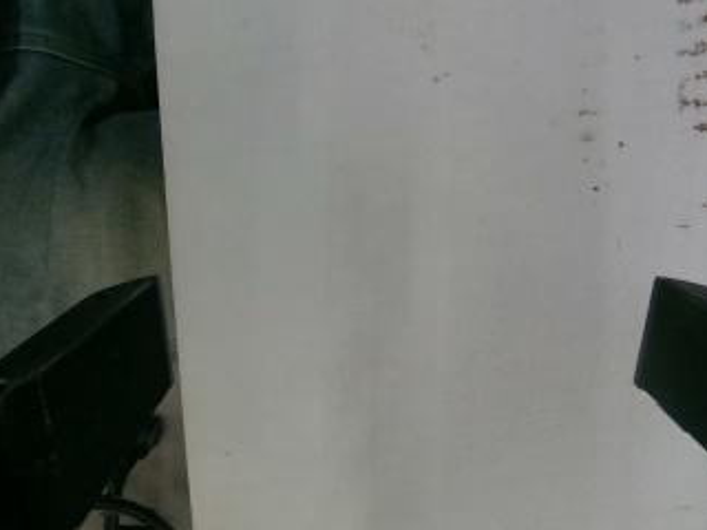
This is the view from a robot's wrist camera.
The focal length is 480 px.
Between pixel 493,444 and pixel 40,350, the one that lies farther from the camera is pixel 493,444.
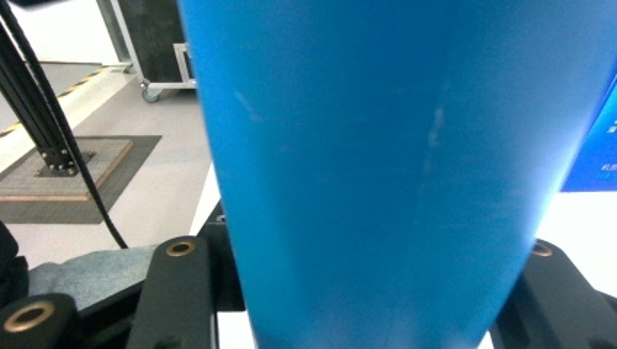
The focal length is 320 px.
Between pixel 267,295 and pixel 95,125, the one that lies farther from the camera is pixel 95,125.
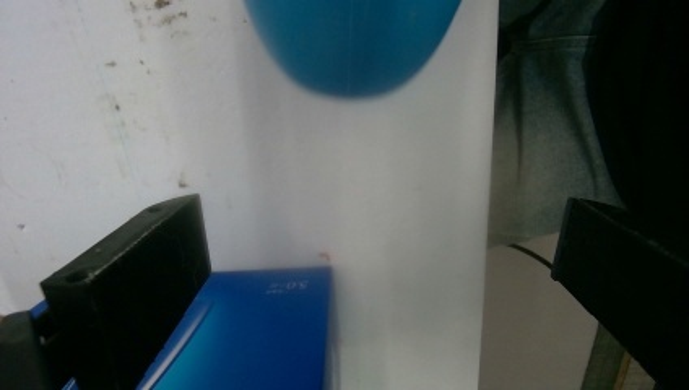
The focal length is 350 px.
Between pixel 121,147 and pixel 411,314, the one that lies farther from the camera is pixel 411,314.
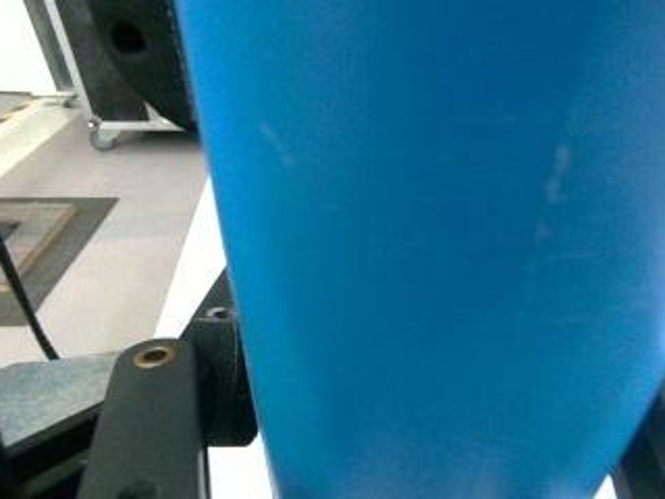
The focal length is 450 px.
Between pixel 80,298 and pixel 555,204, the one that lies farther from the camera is pixel 80,298.
